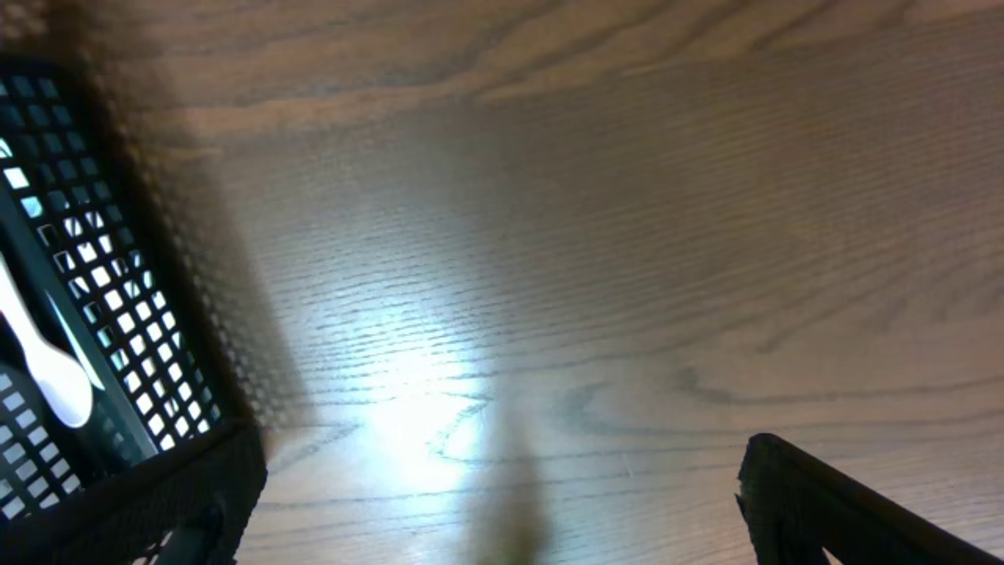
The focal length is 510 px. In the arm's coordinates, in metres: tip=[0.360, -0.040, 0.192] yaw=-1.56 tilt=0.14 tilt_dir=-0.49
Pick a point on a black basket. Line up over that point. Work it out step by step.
Black basket: pixel (96, 269)
Spot straight below the gripper: (474, 233)
Error right in the image ≈ -0.175 m
Error up in the image ≈ -0.004 m
Image right, in the arm's axes = (cos(yaw), sin(yaw)) = (cos(-1.56), sin(-1.56)) = (0.011, -1.000)
Image up, in the arm's axes = (-sin(yaw), cos(yaw)) = (1.000, 0.011)
Move = error right × image right + error up × image up = -0.175 × (0.011, -1.000) + (-0.004) × (1.000, 0.011) = (-0.006, 0.175) m
Goal = tip + move = (0.360, -0.040) + (-0.006, 0.175) = (0.354, 0.135) m
Distance to move = √((-0.006)² + 0.175²) = 0.175 m
Lined up before the move (within 0.02 m)? 0.175 ≥ 0.02, so no
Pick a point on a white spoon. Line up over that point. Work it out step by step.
White spoon: pixel (54, 368)
Spot straight below the gripper: (474, 233)
Error right in the image ≈ -0.246 m
Error up in the image ≈ -0.076 m
Image right, in the arm's axes = (cos(yaw), sin(yaw)) = (cos(-1.56), sin(-1.56)) = (0.011, -1.000)
Image up, in the arm's axes = (-sin(yaw), cos(yaw)) = (1.000, 0.011)
Move = error right × image right + error up × image up = -0.246 × (0.011, -1.000) + (-0.076) × (1.000, 0.011) = (-0.079, 0.245) m
Goal = tip + move = (0.360, -0.040) + (-0.079, 0.245) = (0.281, 0.205) m
Distance to move = √((-0.079)² + 0.245²) = 0.257 m
Lined up before the move (within 0.02 m)? 0.257 ≥ 0.02, so no
